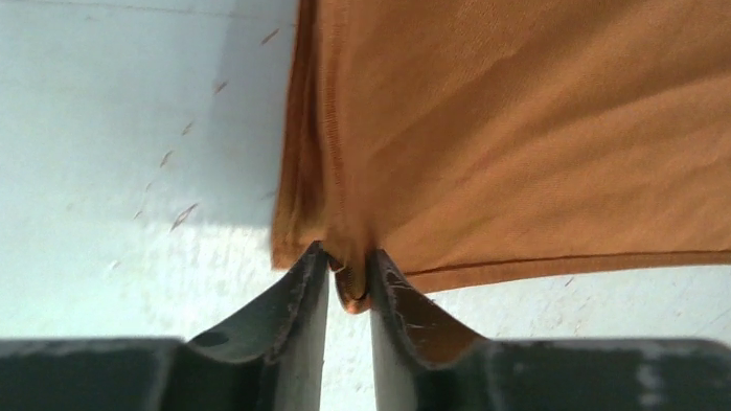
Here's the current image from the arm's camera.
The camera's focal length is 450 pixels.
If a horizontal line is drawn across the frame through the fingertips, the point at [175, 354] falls below it.
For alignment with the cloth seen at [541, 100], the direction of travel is right.
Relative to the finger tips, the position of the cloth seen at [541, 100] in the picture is higher.
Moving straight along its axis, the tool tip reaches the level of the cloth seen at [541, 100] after 0.04 m.
